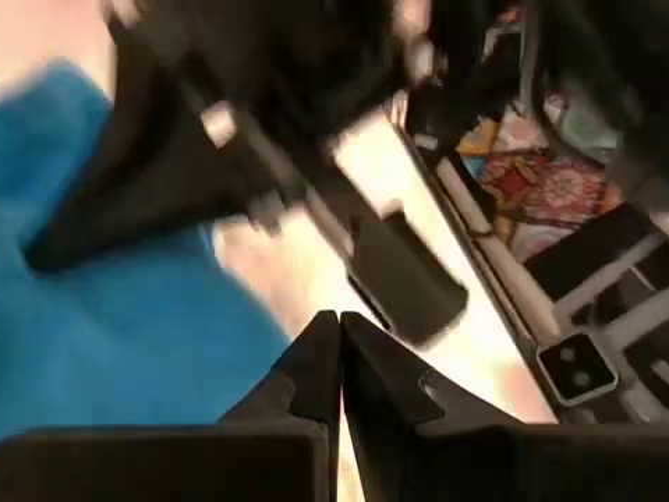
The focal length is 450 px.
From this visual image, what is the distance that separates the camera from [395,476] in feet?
0.214

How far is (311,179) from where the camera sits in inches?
5.98

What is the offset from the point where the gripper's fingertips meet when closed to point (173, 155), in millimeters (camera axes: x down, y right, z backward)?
(-53, -56, -42)

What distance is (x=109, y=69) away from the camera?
1.045 ft

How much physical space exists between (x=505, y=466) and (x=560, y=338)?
0.344 metres

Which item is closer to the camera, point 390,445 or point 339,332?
point 390,445

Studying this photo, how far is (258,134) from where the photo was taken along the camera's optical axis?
0.149 meters

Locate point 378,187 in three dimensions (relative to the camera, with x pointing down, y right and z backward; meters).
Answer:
(-0.057, 0.038, -0.415)

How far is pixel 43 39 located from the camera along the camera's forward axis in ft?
1.001

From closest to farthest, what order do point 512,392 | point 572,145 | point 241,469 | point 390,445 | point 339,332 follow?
point 241,469 → point 390,445 → point 339,332 → point 572,145 → point 512,392

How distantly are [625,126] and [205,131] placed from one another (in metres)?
0.127

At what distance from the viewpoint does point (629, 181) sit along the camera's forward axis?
13.4 centimetres

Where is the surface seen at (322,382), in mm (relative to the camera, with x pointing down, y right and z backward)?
(20, -2, -69)

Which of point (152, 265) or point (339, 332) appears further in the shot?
point (152, 265)

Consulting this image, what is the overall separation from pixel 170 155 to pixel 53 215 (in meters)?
0.051

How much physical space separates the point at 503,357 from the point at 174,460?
34.8cm

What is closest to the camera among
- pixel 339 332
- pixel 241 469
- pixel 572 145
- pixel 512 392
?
pixel 241 469

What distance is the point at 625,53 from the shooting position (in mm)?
135

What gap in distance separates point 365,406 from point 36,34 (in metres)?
0.363

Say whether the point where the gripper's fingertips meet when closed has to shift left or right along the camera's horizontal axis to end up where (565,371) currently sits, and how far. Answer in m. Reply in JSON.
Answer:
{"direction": "right", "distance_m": 0.163}

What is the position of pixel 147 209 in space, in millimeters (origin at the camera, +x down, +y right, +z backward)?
(-14, -65, -151)

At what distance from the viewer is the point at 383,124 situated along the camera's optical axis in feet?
1.691

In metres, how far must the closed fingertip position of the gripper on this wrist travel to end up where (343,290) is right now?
0.200

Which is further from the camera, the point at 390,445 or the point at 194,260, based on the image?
the point at 194,260

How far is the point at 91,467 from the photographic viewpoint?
34mm

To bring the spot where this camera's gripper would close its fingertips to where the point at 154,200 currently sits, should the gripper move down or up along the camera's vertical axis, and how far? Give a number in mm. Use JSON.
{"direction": "up", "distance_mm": 38}

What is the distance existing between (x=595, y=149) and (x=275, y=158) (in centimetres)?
9.6
